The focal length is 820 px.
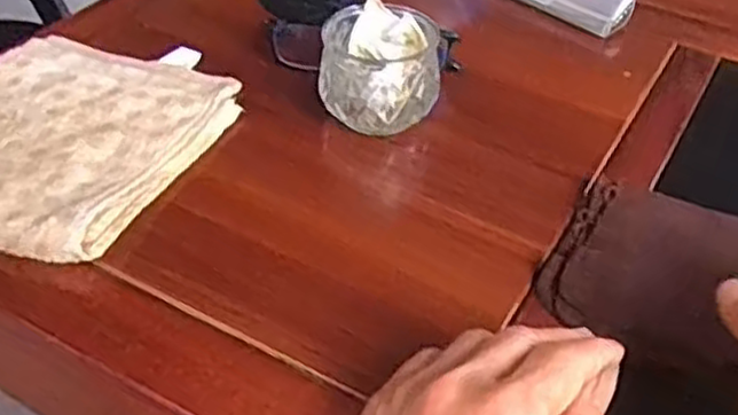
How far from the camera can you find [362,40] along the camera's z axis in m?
0.521

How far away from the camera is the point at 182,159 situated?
1.621 feet

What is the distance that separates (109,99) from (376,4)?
17.8 centimetres

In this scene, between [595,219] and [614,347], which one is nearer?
[614,347]

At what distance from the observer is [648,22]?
2.147 feet

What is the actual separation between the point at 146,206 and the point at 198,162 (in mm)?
45

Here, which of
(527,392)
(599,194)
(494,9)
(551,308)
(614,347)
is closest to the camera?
(527,392)

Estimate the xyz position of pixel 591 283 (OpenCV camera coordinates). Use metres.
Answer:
(0.117, 0.040, 0.427)

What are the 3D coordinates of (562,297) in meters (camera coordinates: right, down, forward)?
(0.100, 0.046, 0.420)

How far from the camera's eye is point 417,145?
535 millimetres

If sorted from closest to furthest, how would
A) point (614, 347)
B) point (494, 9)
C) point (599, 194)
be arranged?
point (614, 347) < point (599, 194) < point (494, 9)

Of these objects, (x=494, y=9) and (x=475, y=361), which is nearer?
(x=475, y=361)

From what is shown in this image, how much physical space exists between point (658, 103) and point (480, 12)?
0.195 m

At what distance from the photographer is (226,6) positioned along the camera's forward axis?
23.87 inches

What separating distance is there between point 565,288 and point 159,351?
240mm

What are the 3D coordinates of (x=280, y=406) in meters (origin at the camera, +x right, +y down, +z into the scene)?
(-0.054, 0.121, 0.513)

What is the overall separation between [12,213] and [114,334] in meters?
0.091

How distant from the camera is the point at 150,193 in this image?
0.474 m

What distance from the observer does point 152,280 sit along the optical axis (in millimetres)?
465

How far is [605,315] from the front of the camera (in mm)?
416

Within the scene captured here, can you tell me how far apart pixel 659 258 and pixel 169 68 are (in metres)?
0.335

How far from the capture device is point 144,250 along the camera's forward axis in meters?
0.461
